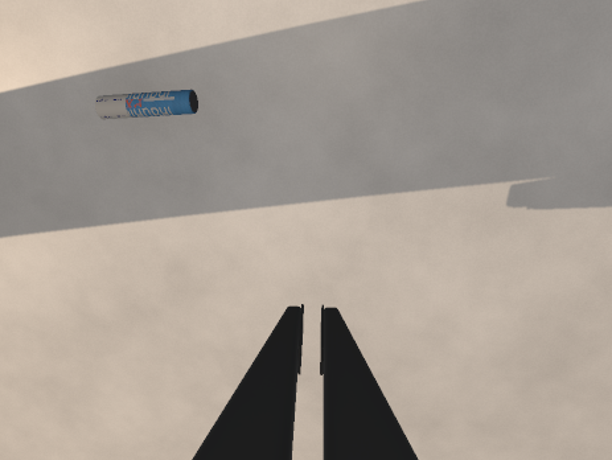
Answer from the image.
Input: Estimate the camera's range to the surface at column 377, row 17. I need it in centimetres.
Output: That's 18.8 centimetres.
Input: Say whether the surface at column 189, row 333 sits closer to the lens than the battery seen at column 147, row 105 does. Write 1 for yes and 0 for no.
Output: 0
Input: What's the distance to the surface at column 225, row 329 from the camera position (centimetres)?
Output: 26.9 centimetres.
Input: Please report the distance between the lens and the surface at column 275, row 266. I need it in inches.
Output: The depth is 9.7 inches.
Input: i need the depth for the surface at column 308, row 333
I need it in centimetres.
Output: It's roughly 26.2 centimetres from the lens.
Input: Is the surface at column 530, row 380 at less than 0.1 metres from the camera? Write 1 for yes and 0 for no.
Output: 0
